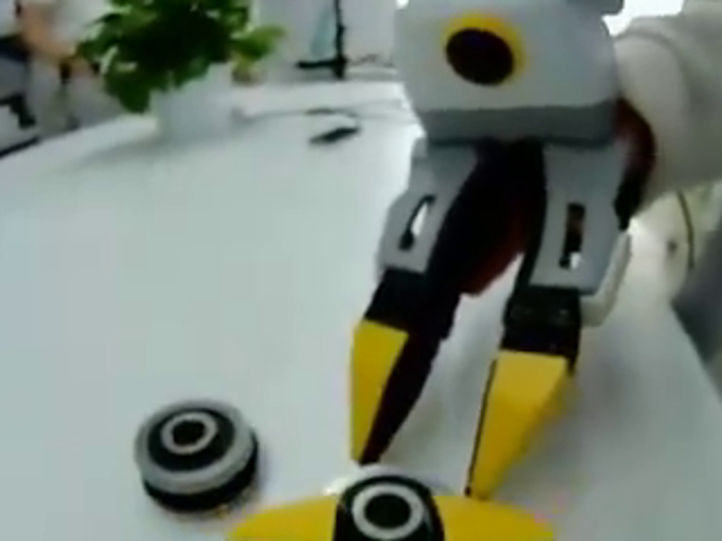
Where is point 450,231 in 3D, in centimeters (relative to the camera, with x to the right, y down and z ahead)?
(3.2, -1.4, 17.1)

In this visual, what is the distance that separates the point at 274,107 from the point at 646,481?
1.096 m

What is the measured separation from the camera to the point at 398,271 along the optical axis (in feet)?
0.555

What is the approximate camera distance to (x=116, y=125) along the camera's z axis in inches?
44.14

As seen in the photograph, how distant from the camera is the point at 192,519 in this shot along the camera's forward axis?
135 millimetres

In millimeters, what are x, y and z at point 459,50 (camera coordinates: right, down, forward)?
(30, -69, 138)

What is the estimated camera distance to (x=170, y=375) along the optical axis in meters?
0.205

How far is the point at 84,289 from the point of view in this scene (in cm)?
28.3

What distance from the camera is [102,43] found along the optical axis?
63.3 cm

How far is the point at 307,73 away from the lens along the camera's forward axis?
208.2 cm

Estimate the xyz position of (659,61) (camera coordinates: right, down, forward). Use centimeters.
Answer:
(15.0, -10.7, 19.2)

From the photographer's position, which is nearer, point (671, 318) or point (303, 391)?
point (303, 391)

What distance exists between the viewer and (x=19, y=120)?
6.667 feet

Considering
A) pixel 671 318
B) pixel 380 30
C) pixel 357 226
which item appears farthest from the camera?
pixel 380 30

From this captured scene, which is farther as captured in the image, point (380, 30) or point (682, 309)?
point (380, 30)

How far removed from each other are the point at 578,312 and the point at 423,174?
8.3 centimetres

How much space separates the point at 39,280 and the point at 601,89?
0.361 m

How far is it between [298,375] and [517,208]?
0.117 meters

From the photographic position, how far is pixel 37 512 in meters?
0.128

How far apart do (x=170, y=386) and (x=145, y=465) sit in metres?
0.067

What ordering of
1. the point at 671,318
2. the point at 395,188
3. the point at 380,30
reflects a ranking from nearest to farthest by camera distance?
1. the point at 671,318
2. the point at 395,188
3. the point at 380,30

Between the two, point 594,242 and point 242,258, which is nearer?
point 594,242
